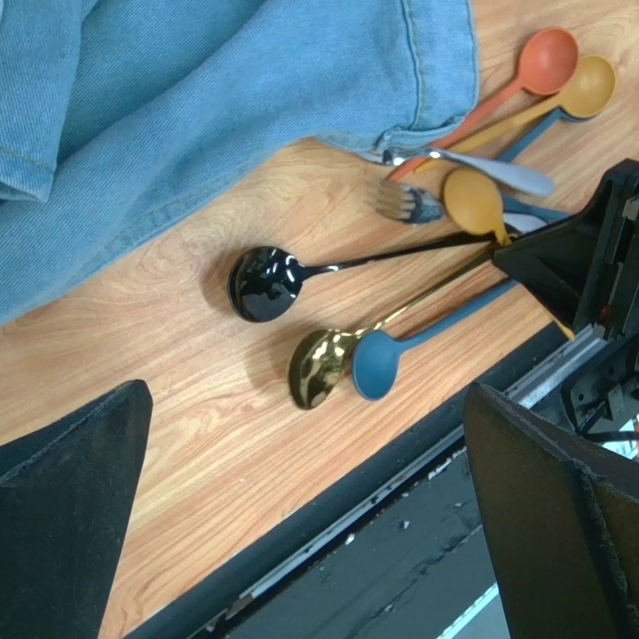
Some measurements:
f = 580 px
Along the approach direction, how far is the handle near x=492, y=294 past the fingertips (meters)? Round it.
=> 0.19 meters in the pointing direction.
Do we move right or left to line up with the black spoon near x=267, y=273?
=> I'm going with left.
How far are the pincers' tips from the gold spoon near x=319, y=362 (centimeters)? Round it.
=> The fingertips are 18 centimeters from the gold spoon near x=319, y=362.
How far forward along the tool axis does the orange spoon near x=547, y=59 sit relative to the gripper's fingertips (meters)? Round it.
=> Approximately 0.30 meters.
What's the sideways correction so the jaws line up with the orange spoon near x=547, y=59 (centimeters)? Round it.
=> Maybe 16 centimeters right.
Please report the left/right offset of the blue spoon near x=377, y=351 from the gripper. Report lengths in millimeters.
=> Close to 41 millimeters right.
